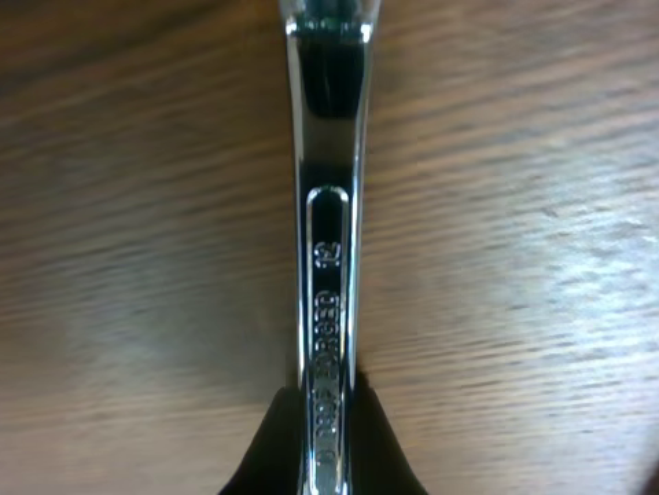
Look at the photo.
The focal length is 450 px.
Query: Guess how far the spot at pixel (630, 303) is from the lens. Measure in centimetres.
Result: 8.1 cm.
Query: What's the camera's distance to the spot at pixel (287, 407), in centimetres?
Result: 8.0 cm.
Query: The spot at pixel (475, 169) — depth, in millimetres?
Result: 70 mm.
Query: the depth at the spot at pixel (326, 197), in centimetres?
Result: 7.1 cm.
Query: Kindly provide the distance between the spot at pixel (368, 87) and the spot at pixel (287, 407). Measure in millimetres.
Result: 56 mm.
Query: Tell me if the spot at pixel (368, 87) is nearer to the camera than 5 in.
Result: Yes.
